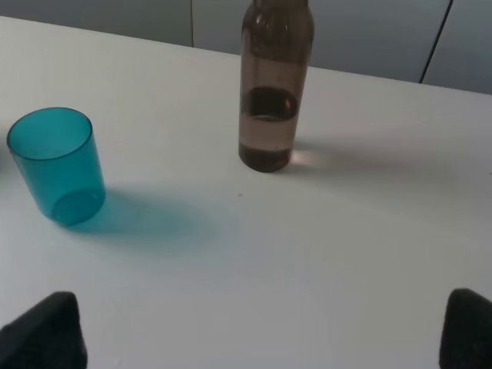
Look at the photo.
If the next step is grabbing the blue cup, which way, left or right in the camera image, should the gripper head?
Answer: left
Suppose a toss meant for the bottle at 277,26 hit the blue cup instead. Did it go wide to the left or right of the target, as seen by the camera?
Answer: left
